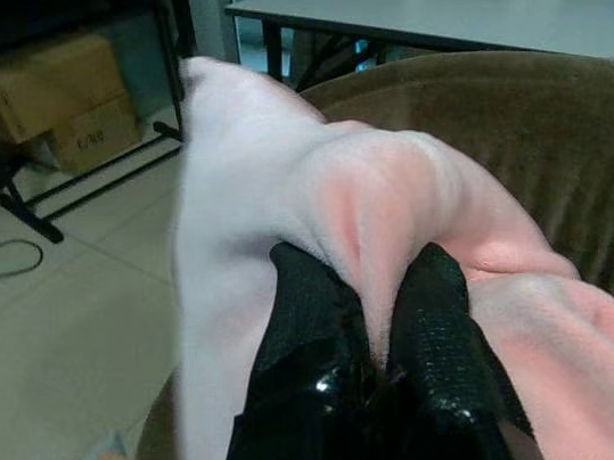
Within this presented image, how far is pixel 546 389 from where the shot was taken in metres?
0.087

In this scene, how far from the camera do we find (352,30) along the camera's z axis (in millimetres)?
743

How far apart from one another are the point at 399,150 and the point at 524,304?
0.043 metres

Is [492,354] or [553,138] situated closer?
[492,354]

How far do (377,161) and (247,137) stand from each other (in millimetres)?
80

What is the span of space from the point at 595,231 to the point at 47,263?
4.548 ft

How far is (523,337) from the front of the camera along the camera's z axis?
0.093 metres

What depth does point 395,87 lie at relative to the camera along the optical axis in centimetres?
60.0

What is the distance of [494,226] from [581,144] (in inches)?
19.10

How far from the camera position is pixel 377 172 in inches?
3.05

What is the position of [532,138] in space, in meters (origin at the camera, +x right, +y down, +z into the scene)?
(0.270, -0.109, 0.537)

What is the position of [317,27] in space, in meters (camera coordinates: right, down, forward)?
(0.019, -0.346, 0.780)

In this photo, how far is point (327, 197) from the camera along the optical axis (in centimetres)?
7.6

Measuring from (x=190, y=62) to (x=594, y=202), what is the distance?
0.474 meters

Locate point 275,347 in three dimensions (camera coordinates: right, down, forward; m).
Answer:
(-0.004, 0.016, 0.063)

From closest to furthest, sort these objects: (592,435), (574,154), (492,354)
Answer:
(492,354) → (592,435) → (574,154)

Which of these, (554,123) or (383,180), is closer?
(383,180)

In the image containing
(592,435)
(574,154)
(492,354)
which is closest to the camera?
(492,354)

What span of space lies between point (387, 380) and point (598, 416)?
4.9 cm

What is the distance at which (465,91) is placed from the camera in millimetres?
572

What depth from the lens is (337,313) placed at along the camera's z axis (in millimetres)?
64

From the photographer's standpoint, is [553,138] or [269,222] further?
[553,138]

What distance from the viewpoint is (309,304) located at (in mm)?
66
